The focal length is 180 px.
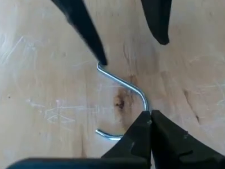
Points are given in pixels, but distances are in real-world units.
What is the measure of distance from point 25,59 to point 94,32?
0.08 m

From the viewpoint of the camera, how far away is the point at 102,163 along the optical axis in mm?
34

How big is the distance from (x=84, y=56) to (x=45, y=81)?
3.6 cm

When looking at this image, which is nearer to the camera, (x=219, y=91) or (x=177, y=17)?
(x=219, y=91)

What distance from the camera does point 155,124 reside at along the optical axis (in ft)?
0.27

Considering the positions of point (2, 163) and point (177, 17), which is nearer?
point (2, 163)

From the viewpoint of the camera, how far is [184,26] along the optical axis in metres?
0.15

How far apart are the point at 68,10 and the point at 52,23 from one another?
8.8 cm

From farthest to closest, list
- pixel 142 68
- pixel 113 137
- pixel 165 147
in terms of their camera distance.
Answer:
pixel 142 68 > pixel 113 137 > pixel 165 147

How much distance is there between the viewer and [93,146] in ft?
0.38

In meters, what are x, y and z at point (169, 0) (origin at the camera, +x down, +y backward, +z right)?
(-0.052, -0.110, 0.035)

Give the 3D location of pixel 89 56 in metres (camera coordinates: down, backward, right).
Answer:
(-0.023, -0.151, -0.018)

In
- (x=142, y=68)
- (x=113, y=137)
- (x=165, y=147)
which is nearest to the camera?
(x=165, y=147)

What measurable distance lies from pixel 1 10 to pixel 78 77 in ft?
0.41

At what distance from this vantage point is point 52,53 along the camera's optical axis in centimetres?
15.9

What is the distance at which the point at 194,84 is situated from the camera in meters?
0.12

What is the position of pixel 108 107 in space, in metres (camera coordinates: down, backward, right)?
(0.016, -0.126, -0.002)

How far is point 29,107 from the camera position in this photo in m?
0.14

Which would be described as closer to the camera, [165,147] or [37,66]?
[165,147]

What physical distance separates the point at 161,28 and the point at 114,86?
2.01 inches

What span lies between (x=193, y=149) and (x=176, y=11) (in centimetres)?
13.8

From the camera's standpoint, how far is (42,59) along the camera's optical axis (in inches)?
6.21

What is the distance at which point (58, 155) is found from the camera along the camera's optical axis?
0.382 feet
